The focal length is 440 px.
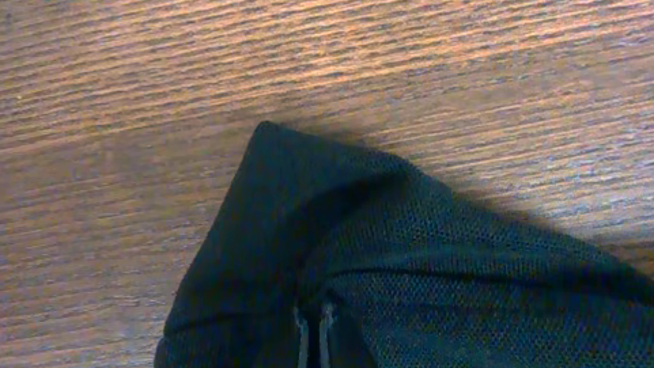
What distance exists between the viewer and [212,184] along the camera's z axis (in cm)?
11.0

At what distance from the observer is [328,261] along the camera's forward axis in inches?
4.18

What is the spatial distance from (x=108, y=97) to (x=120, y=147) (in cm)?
1.4

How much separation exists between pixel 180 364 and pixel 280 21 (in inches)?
3.46

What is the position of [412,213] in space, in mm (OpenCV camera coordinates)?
(20, 7, 102)

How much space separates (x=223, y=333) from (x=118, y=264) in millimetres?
32

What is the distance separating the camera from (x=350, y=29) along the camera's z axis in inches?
4.17

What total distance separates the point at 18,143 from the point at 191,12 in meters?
0.06

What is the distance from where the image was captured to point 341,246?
105 mm

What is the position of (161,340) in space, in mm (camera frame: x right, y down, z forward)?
(-41, 39, 111)

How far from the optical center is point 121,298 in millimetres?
113

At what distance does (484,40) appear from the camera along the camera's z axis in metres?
0.10

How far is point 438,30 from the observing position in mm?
104

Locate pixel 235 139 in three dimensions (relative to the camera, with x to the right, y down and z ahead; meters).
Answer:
(-0.023, -0.011, 0.109)

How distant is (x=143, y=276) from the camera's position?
112 mm

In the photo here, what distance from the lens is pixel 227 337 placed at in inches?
4.25

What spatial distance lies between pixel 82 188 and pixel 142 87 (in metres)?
0.03
